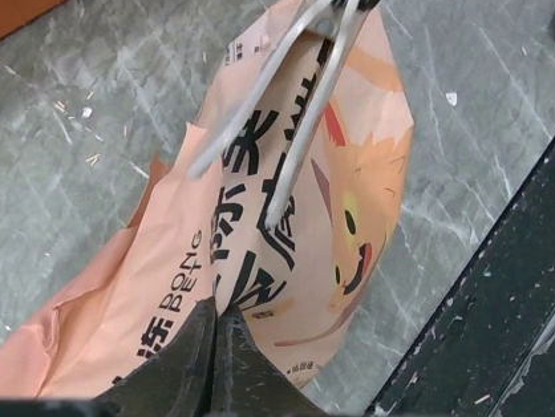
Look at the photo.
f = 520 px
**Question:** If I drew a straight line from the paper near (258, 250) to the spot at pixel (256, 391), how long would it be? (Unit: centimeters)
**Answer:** Around 6.3cm.

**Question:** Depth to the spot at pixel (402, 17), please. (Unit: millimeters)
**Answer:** I'd say 378mm.

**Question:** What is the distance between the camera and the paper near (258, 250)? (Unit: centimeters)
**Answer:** Around 14.2cm.

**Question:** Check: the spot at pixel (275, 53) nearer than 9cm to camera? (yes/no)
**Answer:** no

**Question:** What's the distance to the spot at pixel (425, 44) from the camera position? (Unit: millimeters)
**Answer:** Roughly 376mm.

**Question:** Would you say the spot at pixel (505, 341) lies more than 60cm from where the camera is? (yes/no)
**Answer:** no

